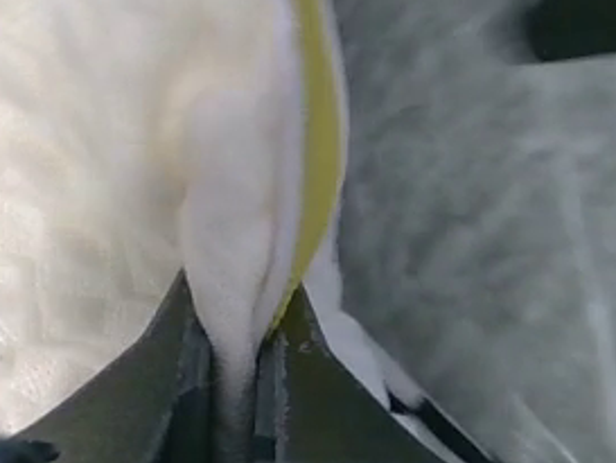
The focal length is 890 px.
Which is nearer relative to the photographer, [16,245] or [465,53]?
[16,245]

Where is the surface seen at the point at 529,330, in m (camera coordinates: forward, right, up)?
(0.323, 0.080, -0.036)

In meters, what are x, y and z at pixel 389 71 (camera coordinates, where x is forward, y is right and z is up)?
(0.298, 0.027, 0.054)

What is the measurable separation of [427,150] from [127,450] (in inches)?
9.46

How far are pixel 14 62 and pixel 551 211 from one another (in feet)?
0.626

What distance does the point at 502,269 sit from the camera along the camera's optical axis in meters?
0.317

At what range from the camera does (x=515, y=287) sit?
1.048ft

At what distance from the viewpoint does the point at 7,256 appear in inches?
9.08

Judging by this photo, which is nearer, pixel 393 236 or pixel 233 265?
pixel 233 265

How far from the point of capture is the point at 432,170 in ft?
1.005

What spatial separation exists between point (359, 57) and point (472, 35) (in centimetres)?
4.1

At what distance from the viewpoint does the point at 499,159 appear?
12.23 inches

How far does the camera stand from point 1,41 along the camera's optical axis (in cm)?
22.7

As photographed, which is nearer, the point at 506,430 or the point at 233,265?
the point at 233,265

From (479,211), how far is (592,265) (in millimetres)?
49

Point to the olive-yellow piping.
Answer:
(308, 23)

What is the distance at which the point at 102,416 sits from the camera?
0.086m

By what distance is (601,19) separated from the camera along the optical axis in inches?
8.27
